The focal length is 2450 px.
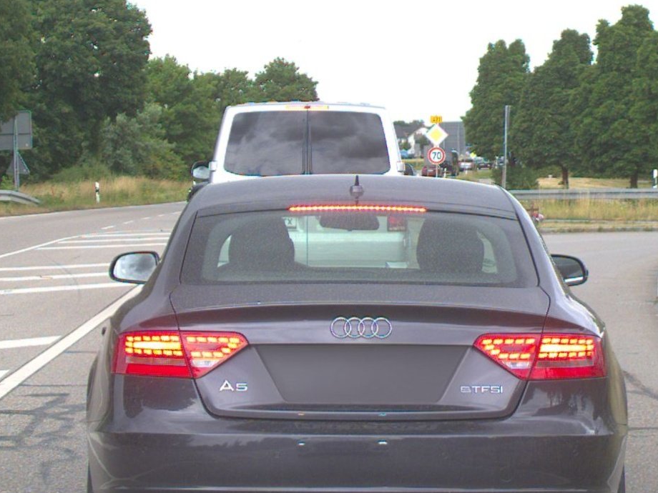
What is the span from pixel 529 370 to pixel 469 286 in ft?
1.82

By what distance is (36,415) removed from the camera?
14.1 m

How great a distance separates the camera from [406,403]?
7576 mm

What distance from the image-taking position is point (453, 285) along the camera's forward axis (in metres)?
7.79

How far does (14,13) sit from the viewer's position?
77630mm

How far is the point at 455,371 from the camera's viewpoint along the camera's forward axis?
7505 millimetres

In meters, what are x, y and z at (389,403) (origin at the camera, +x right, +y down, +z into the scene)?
(0.19, 0.48, 7.56)

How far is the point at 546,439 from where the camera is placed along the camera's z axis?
24.5 ft

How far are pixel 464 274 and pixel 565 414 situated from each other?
57 cm

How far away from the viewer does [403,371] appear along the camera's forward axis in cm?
750

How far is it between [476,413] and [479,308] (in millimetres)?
324

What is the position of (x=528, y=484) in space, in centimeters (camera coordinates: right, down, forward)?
(60, 71, 743)

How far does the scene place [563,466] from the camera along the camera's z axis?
7.43 meters

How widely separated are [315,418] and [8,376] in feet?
29.5

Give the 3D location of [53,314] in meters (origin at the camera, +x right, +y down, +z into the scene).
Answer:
(-2.51, 0.62, 22.45)

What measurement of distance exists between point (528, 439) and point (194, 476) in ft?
3.36

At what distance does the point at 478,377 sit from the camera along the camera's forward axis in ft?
24.6
